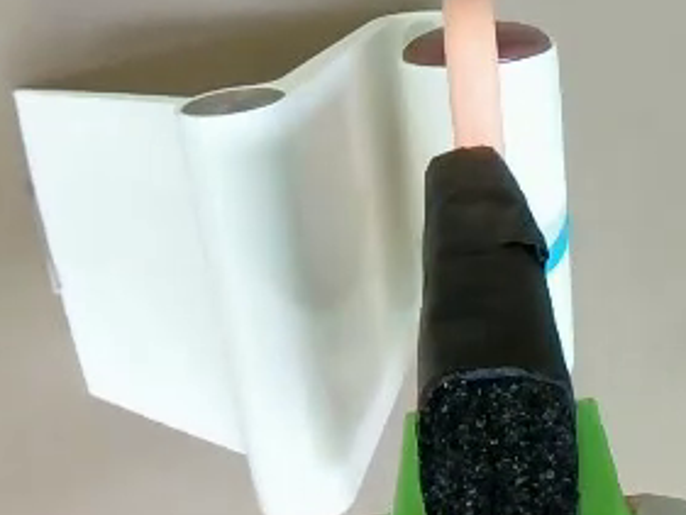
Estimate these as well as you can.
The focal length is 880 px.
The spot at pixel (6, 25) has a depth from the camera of 9.6 inches.
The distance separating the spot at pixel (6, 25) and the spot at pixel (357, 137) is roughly 4.5 inches.
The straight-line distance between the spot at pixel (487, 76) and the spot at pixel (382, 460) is 7.7 inches.
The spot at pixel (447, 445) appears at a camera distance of 4.3 inches.
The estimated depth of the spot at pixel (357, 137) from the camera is 8.4 inches.
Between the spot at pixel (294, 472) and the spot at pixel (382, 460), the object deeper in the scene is the spot at pixel (382, 460).
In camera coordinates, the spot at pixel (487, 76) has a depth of 7.1 inches.
